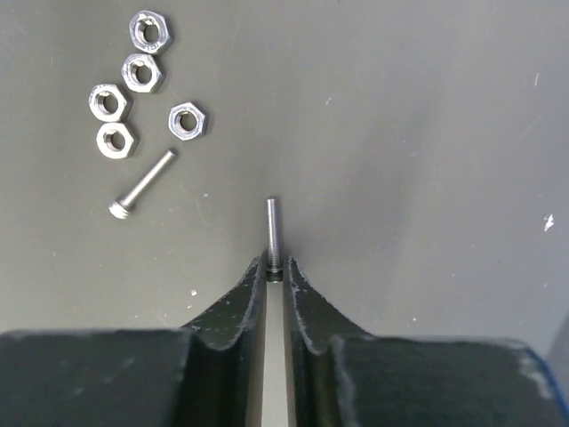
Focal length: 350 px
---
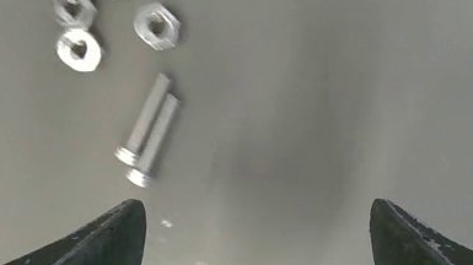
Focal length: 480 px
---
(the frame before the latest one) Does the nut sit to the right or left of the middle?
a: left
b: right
a
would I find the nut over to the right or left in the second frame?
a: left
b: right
a
